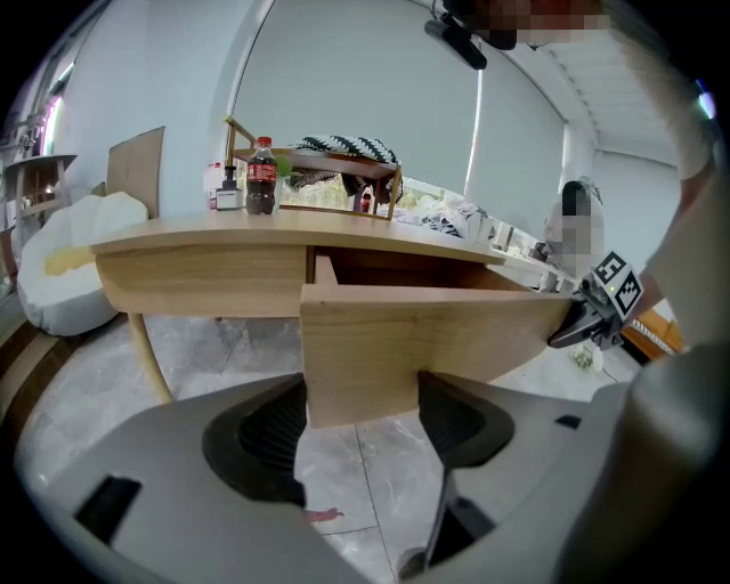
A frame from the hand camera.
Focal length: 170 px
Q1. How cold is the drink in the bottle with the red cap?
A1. The photo can't show how cold the drink is.

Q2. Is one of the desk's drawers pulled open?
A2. Yes, the drawer on the right is pulled open.

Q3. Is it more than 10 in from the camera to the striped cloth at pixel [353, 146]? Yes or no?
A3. yes

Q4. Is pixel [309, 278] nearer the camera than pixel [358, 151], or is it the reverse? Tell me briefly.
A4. It looks like pixel [309, 278] is nearer.

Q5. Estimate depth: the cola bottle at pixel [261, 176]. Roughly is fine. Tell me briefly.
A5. Depth: 11 in.

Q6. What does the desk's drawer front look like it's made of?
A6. Light-coloured wood

